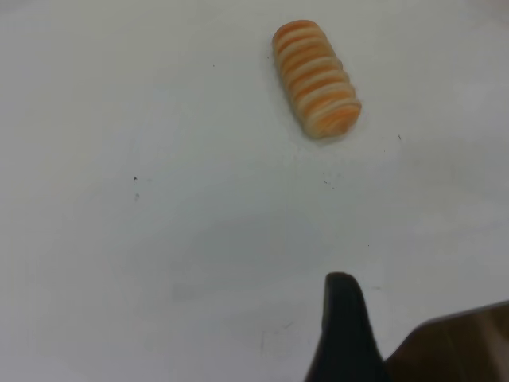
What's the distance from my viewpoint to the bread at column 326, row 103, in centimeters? Approximately 47.7 cm.
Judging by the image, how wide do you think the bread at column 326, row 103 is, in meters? Approximately 0.063 m.
